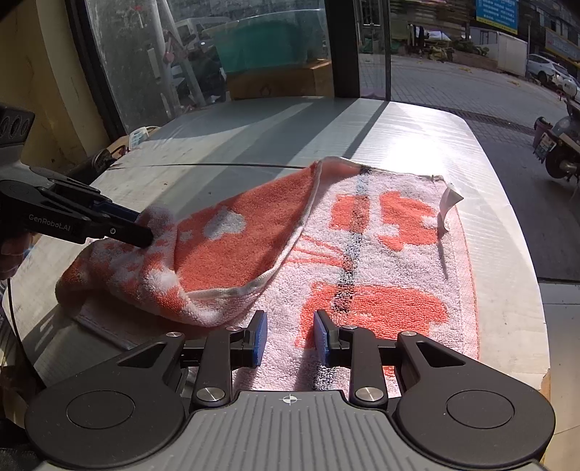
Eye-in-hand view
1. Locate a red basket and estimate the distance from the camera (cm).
The camera can't see the red basket from here.
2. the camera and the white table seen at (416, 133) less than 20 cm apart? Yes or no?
No.
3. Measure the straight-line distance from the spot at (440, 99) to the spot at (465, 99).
54.4 cm.
